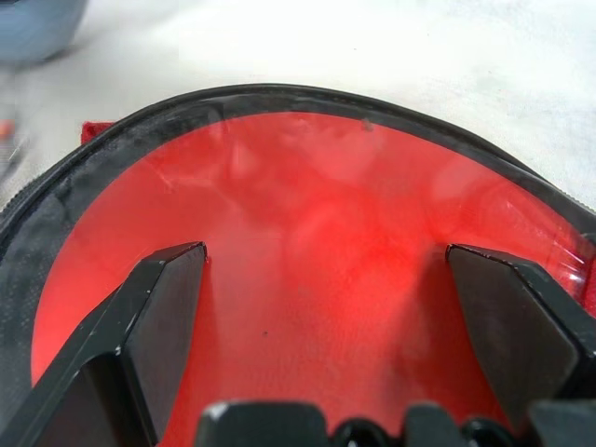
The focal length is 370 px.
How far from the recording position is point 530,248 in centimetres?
11.1

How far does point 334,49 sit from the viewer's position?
0.191 m

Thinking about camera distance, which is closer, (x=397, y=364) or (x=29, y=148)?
(x=397, y=364)

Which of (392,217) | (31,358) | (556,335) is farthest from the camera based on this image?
(392,217)

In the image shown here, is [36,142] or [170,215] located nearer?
[170,215]

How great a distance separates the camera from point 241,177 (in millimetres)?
123

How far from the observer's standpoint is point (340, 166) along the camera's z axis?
12.8cm

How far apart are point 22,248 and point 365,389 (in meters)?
0.097

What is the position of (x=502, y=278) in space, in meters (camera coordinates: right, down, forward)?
(0.044, 0.012, 0.078)

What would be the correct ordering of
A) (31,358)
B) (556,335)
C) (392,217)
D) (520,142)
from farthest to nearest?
(520,142) → (392,217) → (31,358) → (556,335)

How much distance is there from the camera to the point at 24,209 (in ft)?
0.330

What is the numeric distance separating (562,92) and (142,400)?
0.710ft

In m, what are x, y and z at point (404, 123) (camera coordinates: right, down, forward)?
(0.040, -0.039, 0.139)

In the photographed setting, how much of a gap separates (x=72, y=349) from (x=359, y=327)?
0.067 meters

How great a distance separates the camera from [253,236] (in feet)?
0.366

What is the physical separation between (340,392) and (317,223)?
0.049 meters

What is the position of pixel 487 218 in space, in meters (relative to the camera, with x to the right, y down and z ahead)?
(0.061, -0.002, 0.117)

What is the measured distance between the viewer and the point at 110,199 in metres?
0.113

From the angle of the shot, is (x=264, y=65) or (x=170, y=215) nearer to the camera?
(x=170, y=215)

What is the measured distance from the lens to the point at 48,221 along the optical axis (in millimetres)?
104

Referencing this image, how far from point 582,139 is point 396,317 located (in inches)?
5.18

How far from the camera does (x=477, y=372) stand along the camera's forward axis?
0.092 metres

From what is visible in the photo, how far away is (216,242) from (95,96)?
0.364ft
